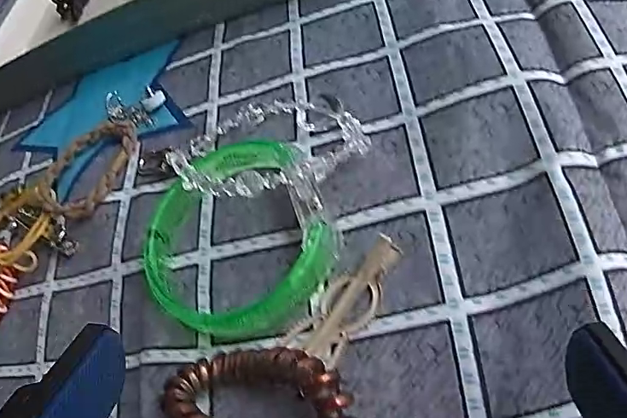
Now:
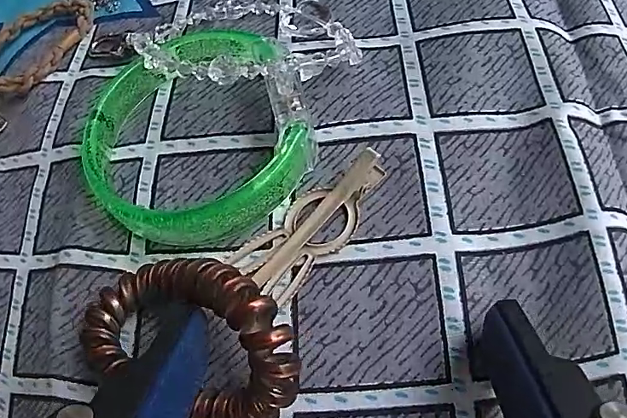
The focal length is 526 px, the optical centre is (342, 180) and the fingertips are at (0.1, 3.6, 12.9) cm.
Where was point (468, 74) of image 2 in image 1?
[467, 142]
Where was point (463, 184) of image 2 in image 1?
[470, 250]
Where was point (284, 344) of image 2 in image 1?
[345, 407]
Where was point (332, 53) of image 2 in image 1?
[343, 146]
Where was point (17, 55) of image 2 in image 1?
[76, 180]
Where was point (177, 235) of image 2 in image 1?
[235, 329]
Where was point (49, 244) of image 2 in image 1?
[132, 346]
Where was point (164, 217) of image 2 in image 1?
[222, 316]
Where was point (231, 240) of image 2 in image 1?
[279, 328]
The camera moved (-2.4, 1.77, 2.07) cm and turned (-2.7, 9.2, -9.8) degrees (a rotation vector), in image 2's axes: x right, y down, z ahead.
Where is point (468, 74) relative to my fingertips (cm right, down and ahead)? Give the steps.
Match in image 1: (467, 142)
Lens distortion: small
Corrected for the turn = (467, 142) rotated by (2.7, -9.2, 9.8) degrees = (388, 133)
Shift in x = 388 - 468 = -80 px
Pixels from centre = 388 - 342 = 46 px
Depth = (focal length * move right - pixels from centre * move ahead) / shift = (526 * (-2.4) - 46 * 2.07) / (-80) = (-1262.4 - 95.22) / (-80) = -1357.62 / (-80) = 17.0 cm
Right of the camera = (x - centre x) * depth / focal length = (468 - 342) * 17.0 / 526 = 4.1 cm
Down from the camera = (y - centre y) * depth / focal length = (74 - 180) * 17.0 / 526 = -3.4 cm
Offset = (right, down, depth) - fingertips = (4.1, -3.4, 17.0) - (0.1, 3.6, 12.9) = (4.0, -7.0, 4.1) cm
Between the fingers? no
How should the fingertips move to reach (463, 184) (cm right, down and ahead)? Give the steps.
Match in image 1: (470, 250)
Lens distortion: small
Corrected for the turn = (470, 250) rotated by (2.7, -9.2, 9.8) degrees = (372, 237)
Shift in x = 372 - 463 = -91 px
Pixels from centre = 372 - 342 = 30 px
Depth = (focal length * move right - pixels from centre * move ahead) / shift = (526 * (-2.4) - 30 * 2.07) / (-91) = (-1262.4 - 62.1) / (-91) = -1324.5 / (-91) = 14.6 cm
Right of the camera = (x - centre x) * depth / focal length = (463 - 342) * 14.6 / 526 = 3.4 cm
Down from the camera = (y - centre y) * depth / focal length = (184 - 180) * 14.6 / 526 = 0.1 cm
Offset = (right, down, depth) - fingertips = (3.4, 0.1, 14.6) - (0.1, 3.6, 12.9) = (3.3, -3.5, 1.7) cm
Between the fingers? no
